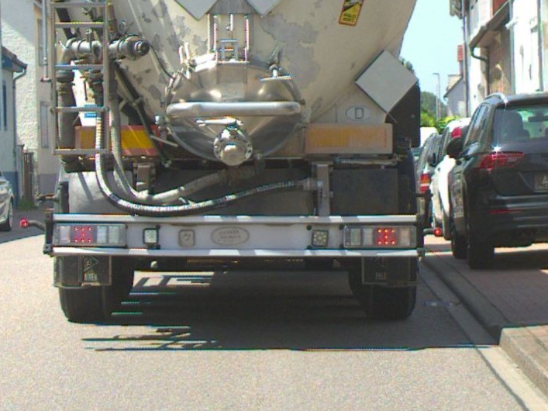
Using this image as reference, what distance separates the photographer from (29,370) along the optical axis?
15.2 metres

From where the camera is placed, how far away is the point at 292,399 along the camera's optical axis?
13656 millimetres

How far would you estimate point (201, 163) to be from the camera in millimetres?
16673

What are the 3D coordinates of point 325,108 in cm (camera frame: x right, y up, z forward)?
(32, 59, 1629)

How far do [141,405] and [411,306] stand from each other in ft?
17.5

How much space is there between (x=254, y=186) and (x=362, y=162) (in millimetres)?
691

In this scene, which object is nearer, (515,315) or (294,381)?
(294,381)

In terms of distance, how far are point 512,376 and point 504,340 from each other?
239 centimetres

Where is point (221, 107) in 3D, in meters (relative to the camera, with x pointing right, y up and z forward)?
(-0.31, 0.57, 15.69)

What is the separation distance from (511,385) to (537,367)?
3.30 ft

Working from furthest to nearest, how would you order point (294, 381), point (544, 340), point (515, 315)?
point (515, 315) → point (544, 340) → point (294, 381)

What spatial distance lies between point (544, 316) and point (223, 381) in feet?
15.2

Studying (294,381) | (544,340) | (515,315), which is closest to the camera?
(294,381)

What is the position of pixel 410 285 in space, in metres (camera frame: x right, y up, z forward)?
(0.92, -0.54, 18.14)

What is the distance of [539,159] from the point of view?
24105 mm

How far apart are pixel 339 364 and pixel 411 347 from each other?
2.69 ft

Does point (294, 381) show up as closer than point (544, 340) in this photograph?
Yes

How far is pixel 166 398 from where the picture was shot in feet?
44.8

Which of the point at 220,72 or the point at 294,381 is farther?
the point at 220,72

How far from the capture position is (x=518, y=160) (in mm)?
24287

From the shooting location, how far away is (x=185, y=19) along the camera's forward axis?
52.8 feet

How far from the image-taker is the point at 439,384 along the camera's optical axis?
47.6ft

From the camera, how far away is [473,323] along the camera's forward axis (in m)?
18.7
